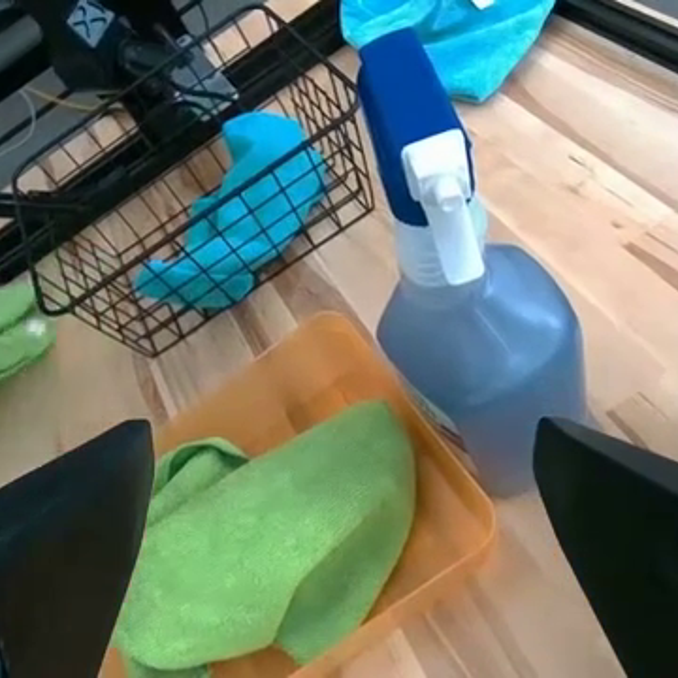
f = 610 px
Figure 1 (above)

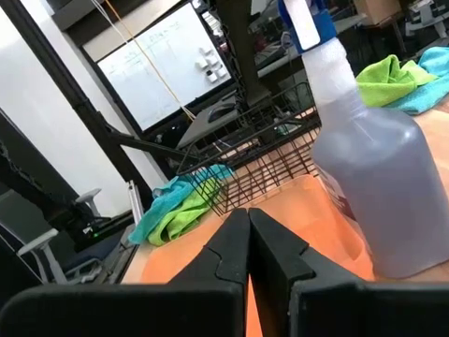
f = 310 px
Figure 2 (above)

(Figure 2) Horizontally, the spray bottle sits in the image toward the right.
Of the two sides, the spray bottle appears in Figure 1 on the right.
